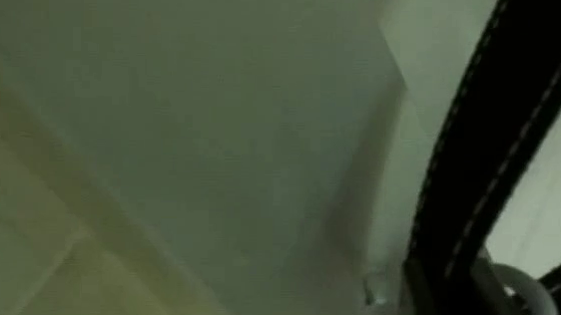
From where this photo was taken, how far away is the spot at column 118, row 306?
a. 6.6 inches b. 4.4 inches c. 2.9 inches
a
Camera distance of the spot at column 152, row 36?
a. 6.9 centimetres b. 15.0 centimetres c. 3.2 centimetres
b
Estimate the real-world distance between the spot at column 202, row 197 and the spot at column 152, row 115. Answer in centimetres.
2.1 centimetres
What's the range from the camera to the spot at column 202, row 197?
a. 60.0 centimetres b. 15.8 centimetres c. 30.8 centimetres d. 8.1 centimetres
b
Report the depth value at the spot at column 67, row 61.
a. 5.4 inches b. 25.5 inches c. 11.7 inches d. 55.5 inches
a
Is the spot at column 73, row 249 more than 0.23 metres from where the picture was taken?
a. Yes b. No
b
